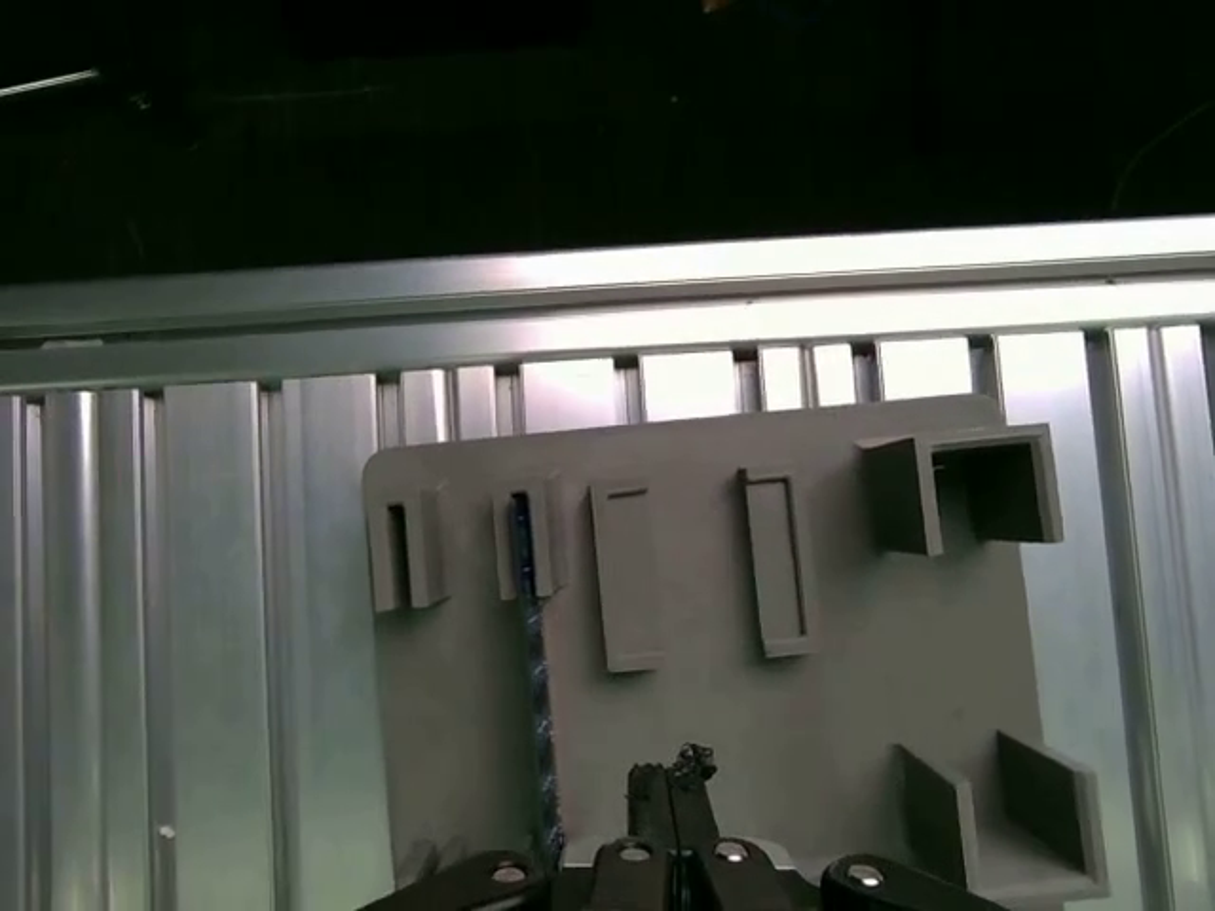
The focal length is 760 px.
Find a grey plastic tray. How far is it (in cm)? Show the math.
Location: (735, 608)
Edges: (381, 704), (1030, 648)
Size in the image = √((1030 - 381)² + (704 - 648)²) = 651 px
Real size ≈ 20.6 cm
Distance = focal length × real size / size in the image = 760 × 20.6 / 651 = 24.0 cm
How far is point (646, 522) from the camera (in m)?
0.230
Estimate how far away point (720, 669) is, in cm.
23.6
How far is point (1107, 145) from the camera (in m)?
1.002
